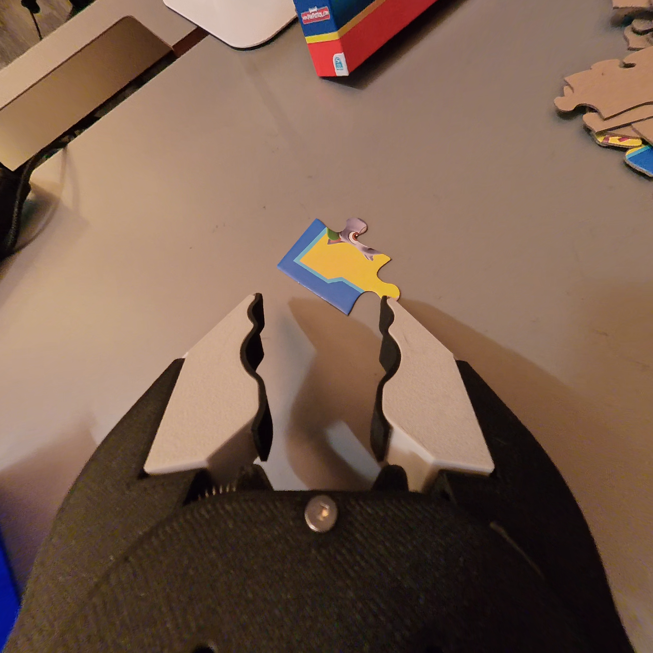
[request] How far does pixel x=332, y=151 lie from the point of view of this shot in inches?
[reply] approximately 7.7 in
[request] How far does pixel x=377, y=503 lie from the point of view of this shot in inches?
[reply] approximately 2.0 in
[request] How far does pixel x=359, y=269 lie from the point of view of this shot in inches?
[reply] approximately 6.5 in
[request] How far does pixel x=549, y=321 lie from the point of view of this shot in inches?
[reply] approximately 5.6 in
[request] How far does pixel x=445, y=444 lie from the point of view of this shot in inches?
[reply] approximately 2.6 in
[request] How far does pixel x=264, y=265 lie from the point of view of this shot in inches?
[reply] approximately 7.0 in
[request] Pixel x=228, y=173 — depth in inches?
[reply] approximately 8.1 in
